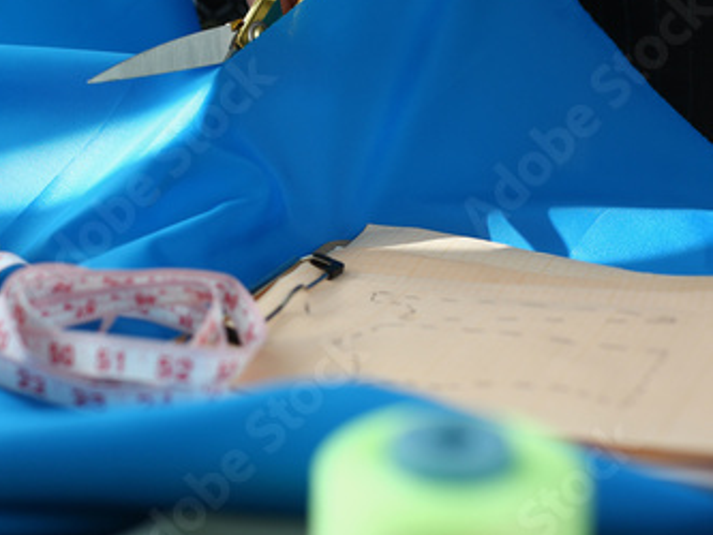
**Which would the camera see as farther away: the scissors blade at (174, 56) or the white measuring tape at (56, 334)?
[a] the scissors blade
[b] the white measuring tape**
a

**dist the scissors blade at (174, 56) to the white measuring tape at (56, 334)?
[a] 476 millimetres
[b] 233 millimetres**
b

